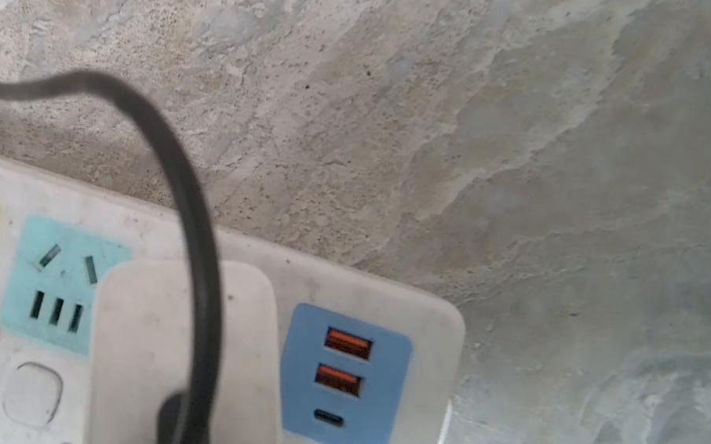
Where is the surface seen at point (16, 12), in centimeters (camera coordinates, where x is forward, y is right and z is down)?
(16.3, -12.2, -7.2)

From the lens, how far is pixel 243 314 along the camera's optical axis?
0.286 ft

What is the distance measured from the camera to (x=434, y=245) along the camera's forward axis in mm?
197

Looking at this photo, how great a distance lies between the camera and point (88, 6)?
0.17 meters

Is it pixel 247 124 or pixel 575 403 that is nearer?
pixel 247 124

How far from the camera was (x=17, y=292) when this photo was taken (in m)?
0.14

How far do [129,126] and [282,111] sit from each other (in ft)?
0.18

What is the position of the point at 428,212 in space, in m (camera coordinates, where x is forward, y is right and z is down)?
(0.196, 0.022, -0.003)

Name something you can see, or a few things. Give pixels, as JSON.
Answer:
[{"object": "white plug", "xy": [138, 369]}]

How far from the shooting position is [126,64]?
0.17 m

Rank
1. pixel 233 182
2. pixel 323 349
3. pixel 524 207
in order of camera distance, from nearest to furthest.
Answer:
pixel 323 349, pixel 233 182, pixel 524 207

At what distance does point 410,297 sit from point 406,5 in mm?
96

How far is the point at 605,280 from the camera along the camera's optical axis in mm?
209

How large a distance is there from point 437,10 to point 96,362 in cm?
16.3

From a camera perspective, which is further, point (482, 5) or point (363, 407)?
point (482, 5)

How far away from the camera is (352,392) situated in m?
0.16

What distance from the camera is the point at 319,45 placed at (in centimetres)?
18.8

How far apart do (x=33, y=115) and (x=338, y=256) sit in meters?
0.12
